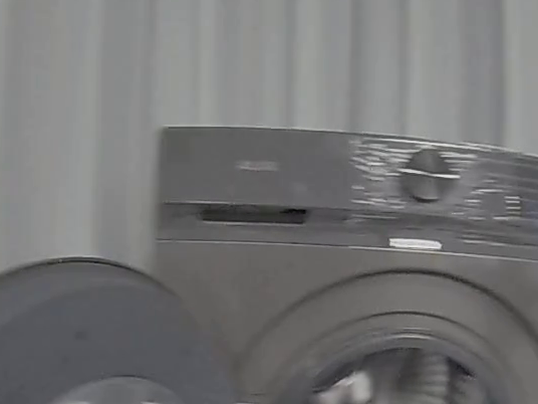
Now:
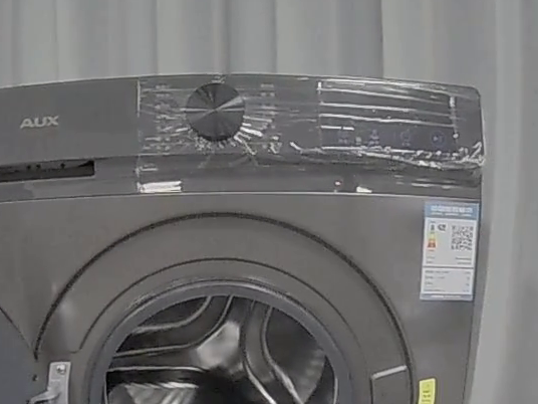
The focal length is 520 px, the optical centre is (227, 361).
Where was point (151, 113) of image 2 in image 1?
[365, 169]
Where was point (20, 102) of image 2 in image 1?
[231, 143]
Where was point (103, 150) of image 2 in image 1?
[317, 200]
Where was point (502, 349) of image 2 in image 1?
out of view
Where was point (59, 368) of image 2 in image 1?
out of view
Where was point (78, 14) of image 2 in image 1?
[214, 54]
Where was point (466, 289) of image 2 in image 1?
out of view
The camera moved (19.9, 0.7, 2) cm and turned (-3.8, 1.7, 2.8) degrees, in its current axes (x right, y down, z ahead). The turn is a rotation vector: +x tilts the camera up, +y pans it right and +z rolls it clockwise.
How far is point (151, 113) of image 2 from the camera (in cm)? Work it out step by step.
In image 1: (365, 169)
Lens distortion: too large to triangulate
Depth by eye ≈ 50.5 cm
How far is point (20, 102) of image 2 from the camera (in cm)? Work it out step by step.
In image 1: (231, 143)
Lens distortion: too large to triangulate
Depth by eye ≈ 50.2 cm
